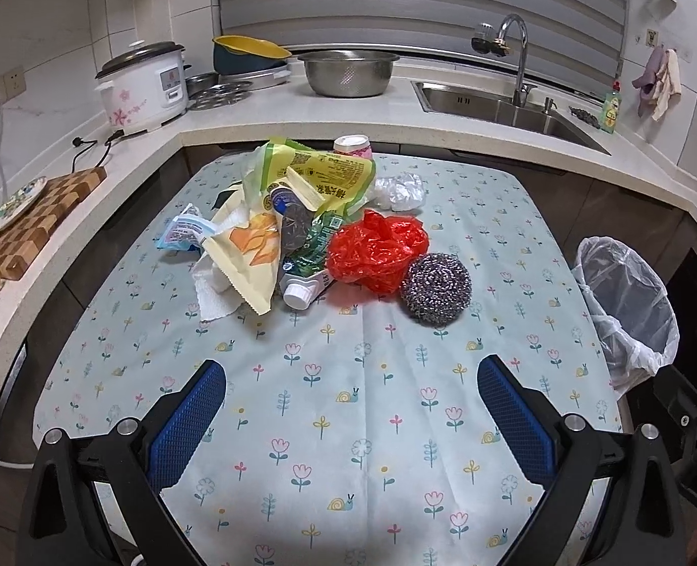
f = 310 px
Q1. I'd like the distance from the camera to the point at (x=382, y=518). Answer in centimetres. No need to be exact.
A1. 19

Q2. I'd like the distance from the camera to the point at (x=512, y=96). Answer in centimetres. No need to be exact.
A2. 89

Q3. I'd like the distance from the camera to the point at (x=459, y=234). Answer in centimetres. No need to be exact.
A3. 41

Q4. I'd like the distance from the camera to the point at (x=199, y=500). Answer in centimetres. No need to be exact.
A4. 19

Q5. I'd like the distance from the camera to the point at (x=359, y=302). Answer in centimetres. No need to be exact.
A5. 34

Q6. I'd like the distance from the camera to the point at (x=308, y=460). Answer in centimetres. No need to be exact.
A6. 22

